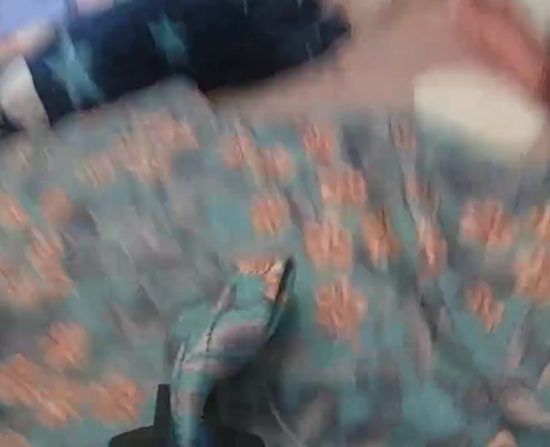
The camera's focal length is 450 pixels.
direct distance the blurred navy star-print garment located at (182, 48)–the spot at pixel (387, 329) ... 198 mm.
the floral garment located at (329, 272) range from camera ... 142 mm.
the blurred navy star-print garment located at (182, 48) depth estimate ... 243 mm.
spatial distance the spot at pixel (311, 309) to the floral garment located at (329, 272) ... 14 mm.
distance camera to the spot at pixel (469, 43) ... 237 mm.
the spot at pixel (11, 187) observed depth ... 217 mm.
